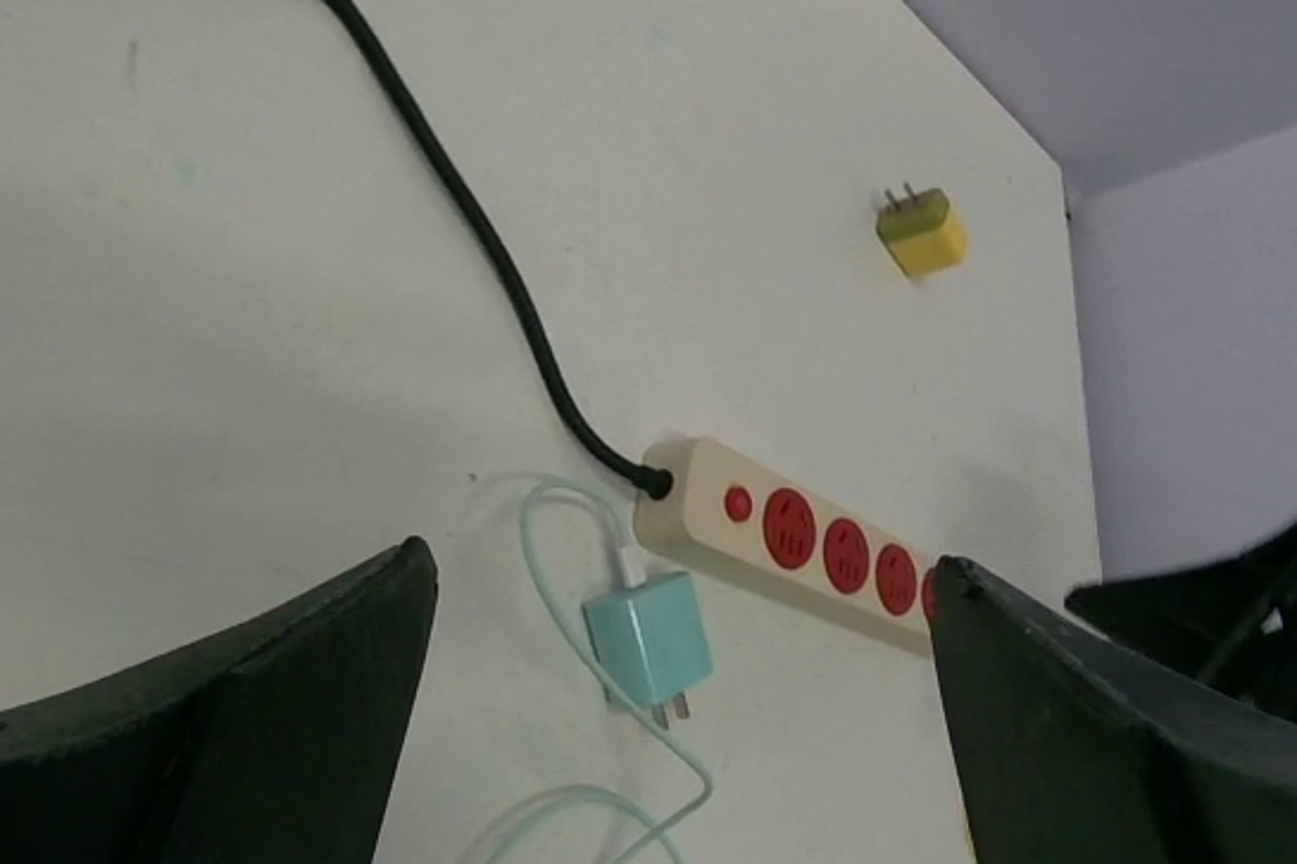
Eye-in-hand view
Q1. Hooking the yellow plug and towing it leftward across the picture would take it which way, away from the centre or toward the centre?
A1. toward the centre

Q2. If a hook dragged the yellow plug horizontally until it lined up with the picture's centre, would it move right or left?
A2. left

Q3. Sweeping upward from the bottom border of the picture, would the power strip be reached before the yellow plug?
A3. yes

